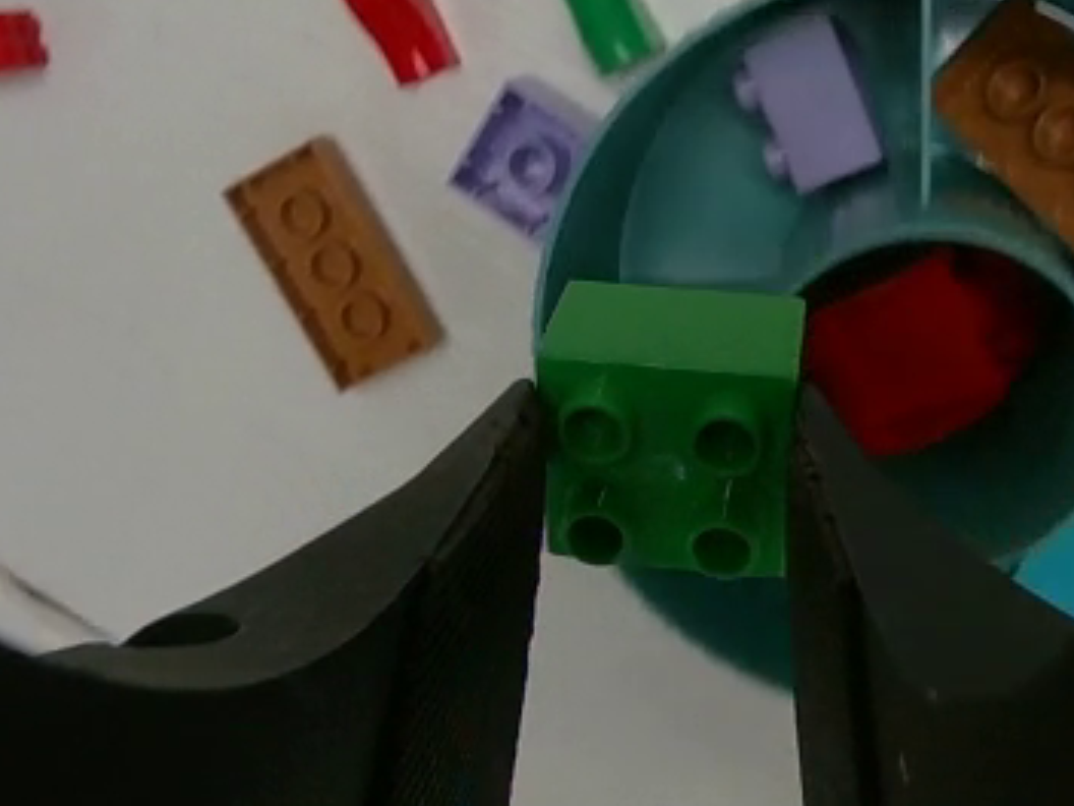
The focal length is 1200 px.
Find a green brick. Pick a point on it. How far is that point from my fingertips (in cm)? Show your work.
Where the fingertips would meet: pixel (667, 410), depth ≈ 14.9 cm
Green brick: pixel (666, 383), depth ≈ 14.0 cm
Forward = object depth - fingertip depth = 14.0 - 14.9 = -0.9 cm
Right of the fingertips ≈ 0.0 cm
Down from the fingertips ≈ -0.4 cm
Total distance = sqrt(forward^2 + right^2 + down^2) = sqrt((-0.9)^2 + 0.0^2 + (-0.4)^2) = 1.0 cm
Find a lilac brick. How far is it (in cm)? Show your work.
Position in the image: (794, 77)
Edge pixels: (772, 31), (833, 180)
Span in the image = sqrt((833 - 772)^2 + (180 - 31)^2) = 161 px
Actual span ≈ 3.3 cm
Distance = focal length * actual span / span in the image = 1200 * 3.3 / 161 = 24.6 cm
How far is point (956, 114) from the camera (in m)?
0.26
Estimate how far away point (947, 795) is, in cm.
5.2
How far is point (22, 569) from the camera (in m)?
0.37
